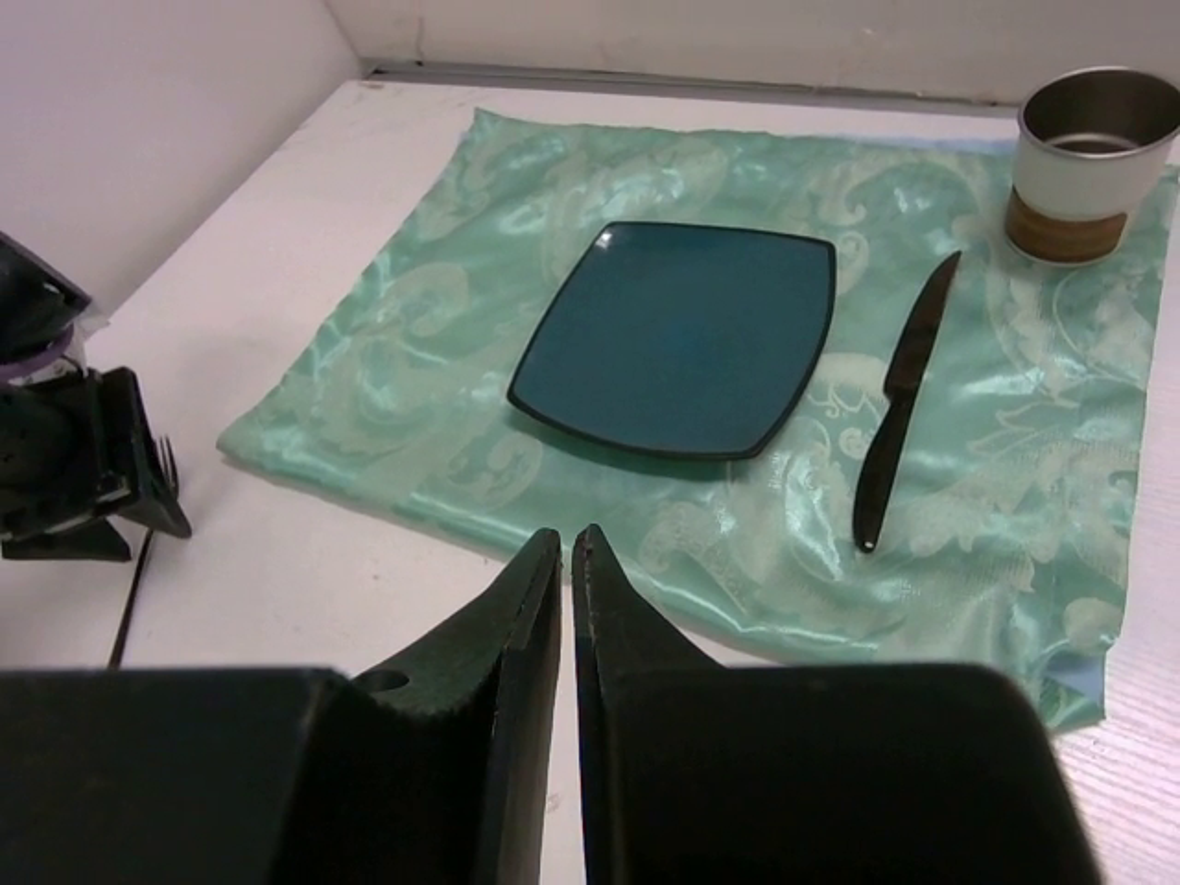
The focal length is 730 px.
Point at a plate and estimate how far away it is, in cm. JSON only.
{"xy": [677, 345], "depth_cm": 45.5}
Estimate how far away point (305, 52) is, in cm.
80.8
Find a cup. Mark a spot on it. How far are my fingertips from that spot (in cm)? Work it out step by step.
Where the fingertips would meet: at (567, 542), depth ≈ 14.9 cm
Cup: at (1099, 128), depth ≈ 40.5 cm
Ahead = object depth - fingertip depth = 40.5 - 14.9 = 25.6 cm
Right of the fingertips ≈ 29.0 cm
Down from the fingertips ≈ -19.9 cm
Straight-line distance = sqrt(ahead^2 + right^2 + down^2) = sqrt(25.6^2 + 29.0^2 + (-19.9)^2) = 43.5 cm
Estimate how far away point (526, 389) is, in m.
0.47
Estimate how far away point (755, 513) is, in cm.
39.5
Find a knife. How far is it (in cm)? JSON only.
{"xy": [904, 378], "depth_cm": 41.4}
